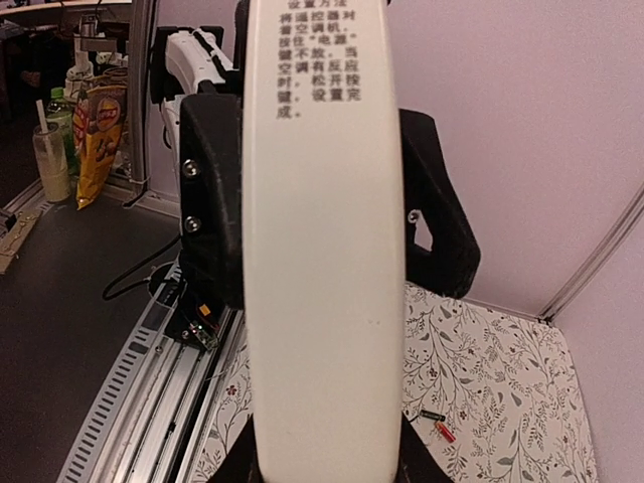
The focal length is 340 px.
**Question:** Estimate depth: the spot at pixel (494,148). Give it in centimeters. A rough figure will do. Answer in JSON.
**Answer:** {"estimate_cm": 53}

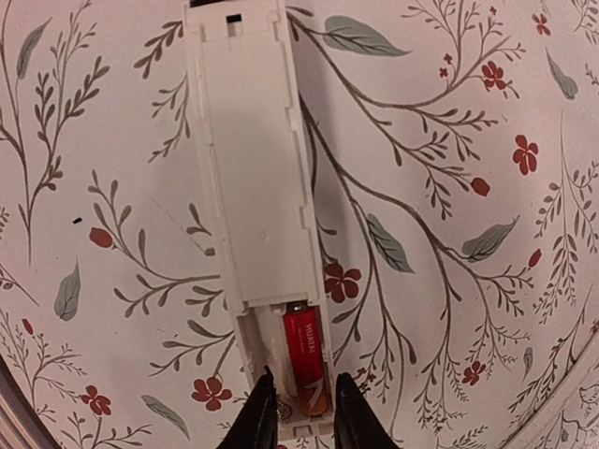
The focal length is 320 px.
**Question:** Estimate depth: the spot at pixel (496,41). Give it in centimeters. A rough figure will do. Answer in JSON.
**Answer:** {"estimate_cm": 10}

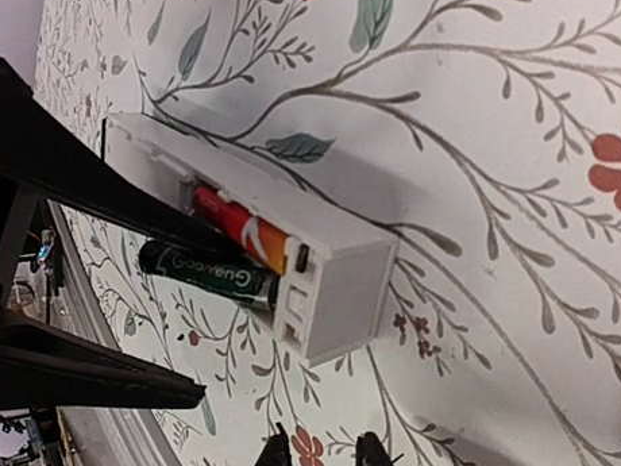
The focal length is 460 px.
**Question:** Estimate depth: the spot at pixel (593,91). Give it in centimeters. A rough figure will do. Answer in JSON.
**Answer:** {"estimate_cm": 6}

